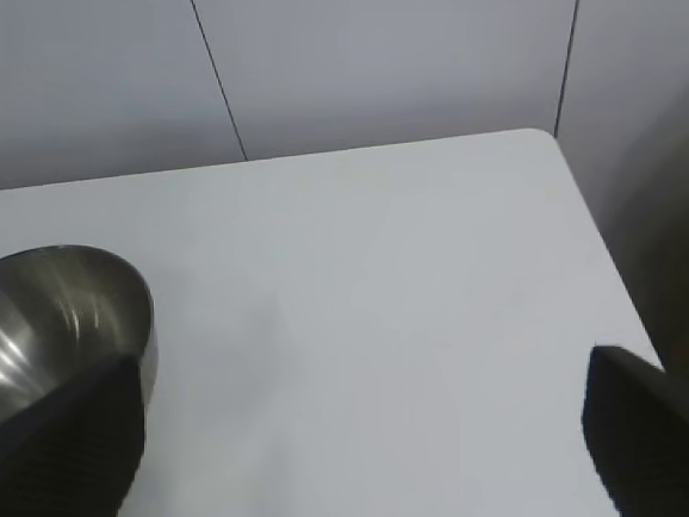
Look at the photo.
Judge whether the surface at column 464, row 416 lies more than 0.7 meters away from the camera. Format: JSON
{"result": false}
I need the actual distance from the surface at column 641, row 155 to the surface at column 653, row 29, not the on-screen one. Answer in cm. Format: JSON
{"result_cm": 16.0}
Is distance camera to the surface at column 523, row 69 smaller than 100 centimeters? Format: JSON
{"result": true}
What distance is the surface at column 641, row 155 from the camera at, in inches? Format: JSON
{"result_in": 26.7}
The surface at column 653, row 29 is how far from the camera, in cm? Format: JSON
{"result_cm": 56.1}
